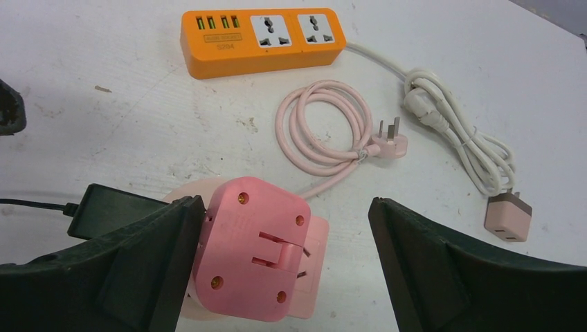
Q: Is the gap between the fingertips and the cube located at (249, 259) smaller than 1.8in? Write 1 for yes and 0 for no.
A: 1
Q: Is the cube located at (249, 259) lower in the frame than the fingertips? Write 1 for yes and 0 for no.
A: 1
